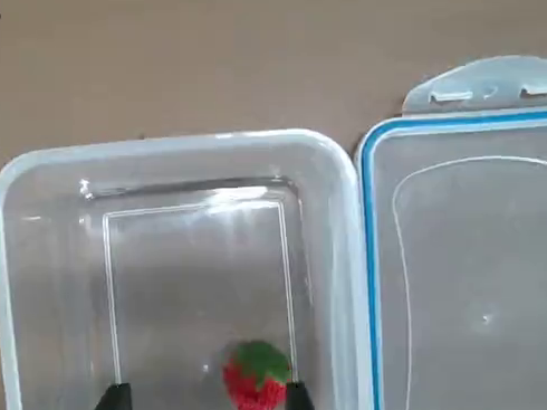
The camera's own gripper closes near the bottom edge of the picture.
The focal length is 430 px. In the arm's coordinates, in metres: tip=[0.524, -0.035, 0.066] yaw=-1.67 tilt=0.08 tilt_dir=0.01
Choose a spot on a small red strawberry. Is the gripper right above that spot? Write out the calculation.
Small red strawberry: pixel (255, 387)
Where the gripper would land: (219, 351)
Offset right in the image ≈ 0.017 m
Offset up in the image ≈ -0.011 m
Image right, in the arm's axes = (cos(yaw), sin(yaw)) = (cos(-1.67), sin(-1.67)) = (-0.099, -0.995)
Image up, in the arm's axes = (-sin(yaw), cos(yaw)) = (0.995, -0.099)
Move = offset right * image right + offset up * image up = 0.017 * (-0.099, -0.995) + (-0.011) * (0.995, -0.099) = (-0.013, -0.016) m
Goal = tip + move = (0.524, -0.035) + (-0.013, -0.016) = (0.511, -0.051) m
Length of the move = sqrt((-0.013)^2 + (-0.016)^2) = 0.021 m
Lined up (within 0.02 m)? 0.021 >= 0.02, so no
